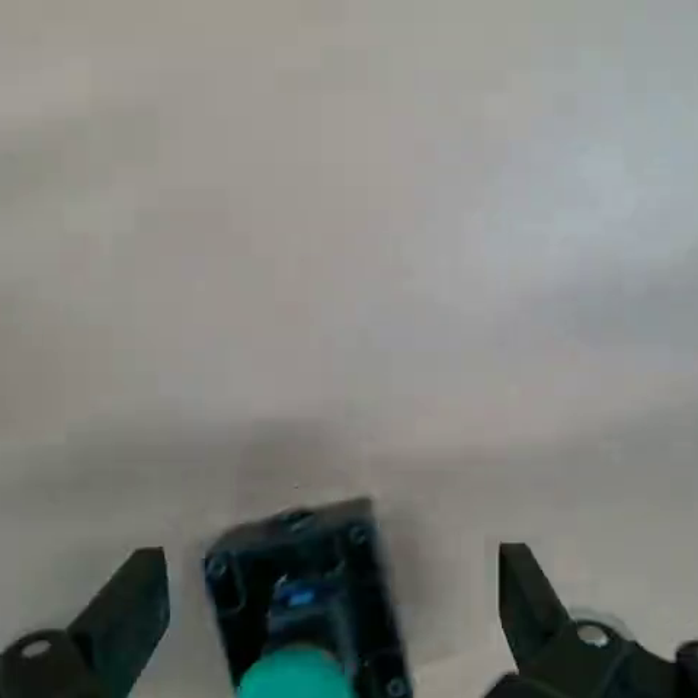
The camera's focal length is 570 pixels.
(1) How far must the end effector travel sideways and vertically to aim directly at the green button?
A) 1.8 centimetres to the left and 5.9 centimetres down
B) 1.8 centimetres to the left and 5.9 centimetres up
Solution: A
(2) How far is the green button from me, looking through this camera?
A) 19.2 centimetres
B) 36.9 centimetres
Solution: A
